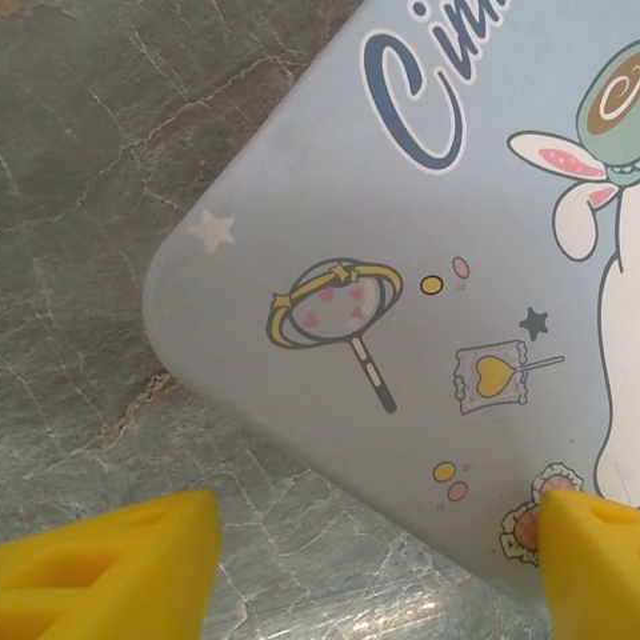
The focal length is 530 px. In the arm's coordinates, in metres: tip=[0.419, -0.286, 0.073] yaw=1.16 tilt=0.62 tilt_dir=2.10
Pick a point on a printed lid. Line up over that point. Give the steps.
Printed lid: at (388, 307)
Spot straight below the gripper: (374, 515)
Offset right in the picture ≈ 0.001 m
Offset up in the picture ≈ 0.038 m
Picture right, in the arm's axes = (cos(yaw), sin(yaw)) = (cos(1.16), sin(1.16)) = (0.399, 0.917)
Picture up, in the arm's axes = (-sin(yaw), cos(yaw)) = (-0.917, 0.399)
Move = offset right × picture right + offset up × picture up = 0.001 × (0.399, 0.917) + 0.038 × (-0.917, 0.399) = (-0.034, 0.016) m
Goal = tip + move = (0.419, -0.286) + (-0.034, 0.016) = (0.385, -0.270) m
Distance to move = √((-0.034)² + 0.016²) = 0.038 m
Already lined up (within 0.02 m)? 0.038 ≥ 0.02, so no
